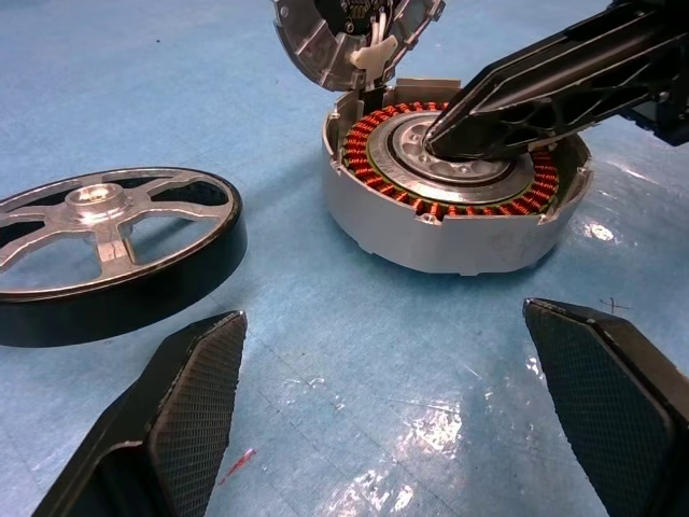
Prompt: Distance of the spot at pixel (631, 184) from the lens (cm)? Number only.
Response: 19

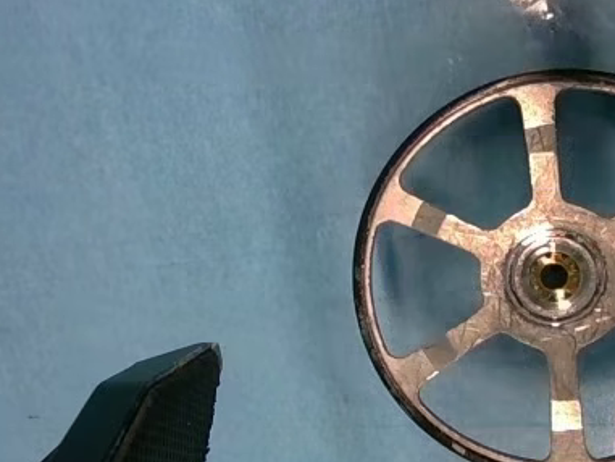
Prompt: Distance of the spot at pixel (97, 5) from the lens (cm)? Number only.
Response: 19

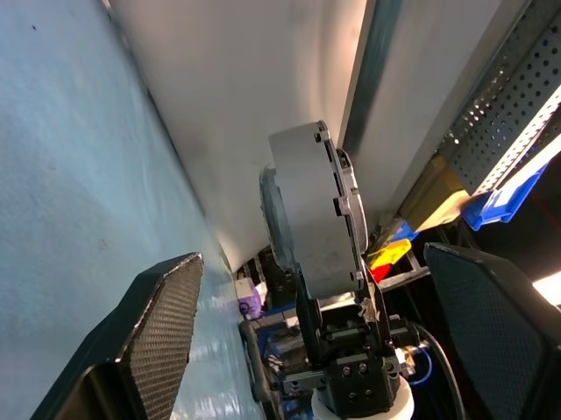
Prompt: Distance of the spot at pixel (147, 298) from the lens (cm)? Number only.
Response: 7

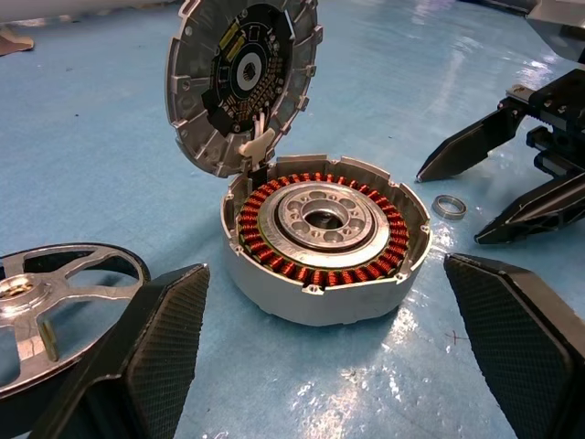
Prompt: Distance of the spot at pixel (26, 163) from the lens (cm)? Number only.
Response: 21

